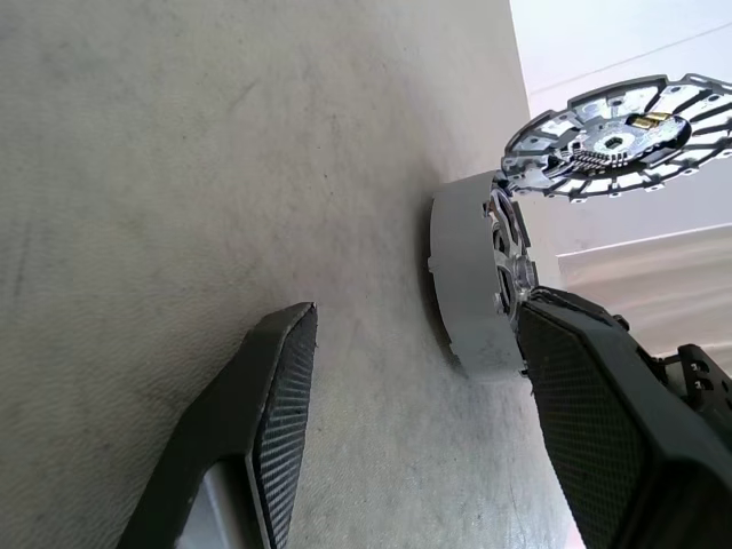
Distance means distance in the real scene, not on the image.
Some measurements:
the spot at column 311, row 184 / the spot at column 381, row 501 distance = 9.1 cm
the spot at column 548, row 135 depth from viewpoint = 18.0 cm
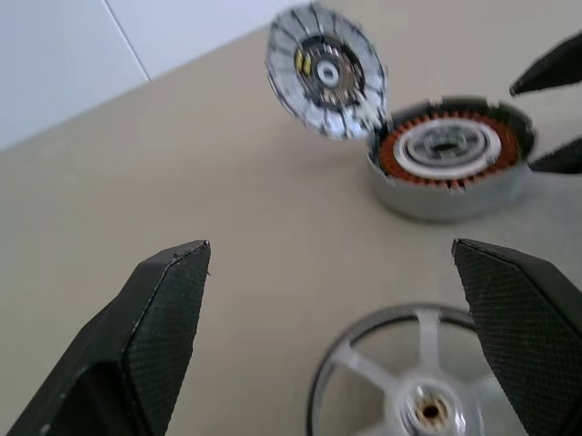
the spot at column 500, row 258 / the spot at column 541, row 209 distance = 14.3 cm
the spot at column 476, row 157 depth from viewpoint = 19.9 cm
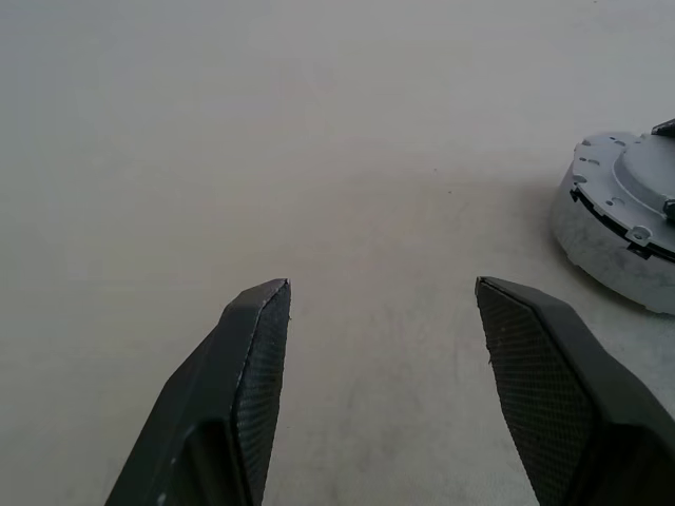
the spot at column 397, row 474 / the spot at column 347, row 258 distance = 9.4 cm
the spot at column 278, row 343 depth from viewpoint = 8.8 cm
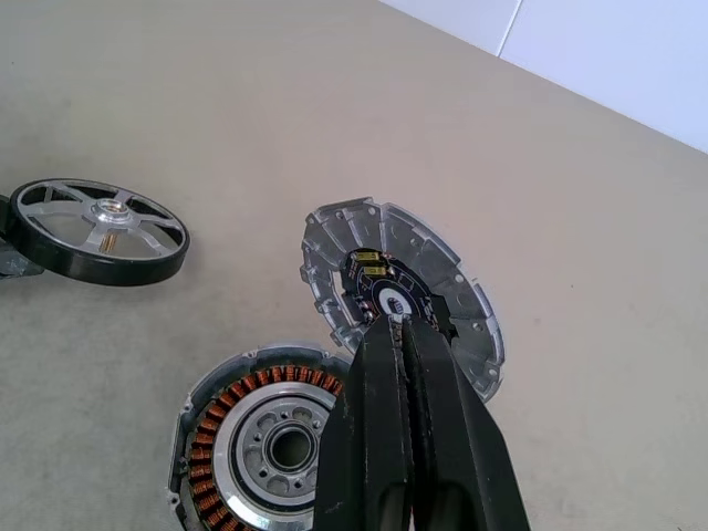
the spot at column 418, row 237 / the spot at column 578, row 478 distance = 17.6 cm
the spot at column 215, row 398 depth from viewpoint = 17.9 cm
